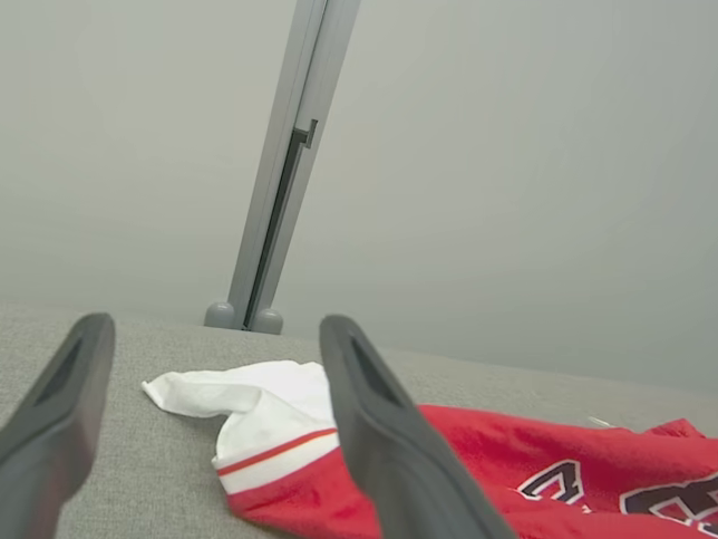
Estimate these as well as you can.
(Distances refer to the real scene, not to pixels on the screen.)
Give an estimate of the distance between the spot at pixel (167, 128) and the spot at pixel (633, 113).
roughly 58.9 centimetres
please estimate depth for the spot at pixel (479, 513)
roughly 7.1 centimetres
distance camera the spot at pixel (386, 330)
roughly 83.8 centimetres
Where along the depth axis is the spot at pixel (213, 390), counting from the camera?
roughly 29.9 centimetres
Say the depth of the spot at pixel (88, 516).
roughly 22.5 centimetres
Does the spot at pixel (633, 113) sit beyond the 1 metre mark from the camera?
no
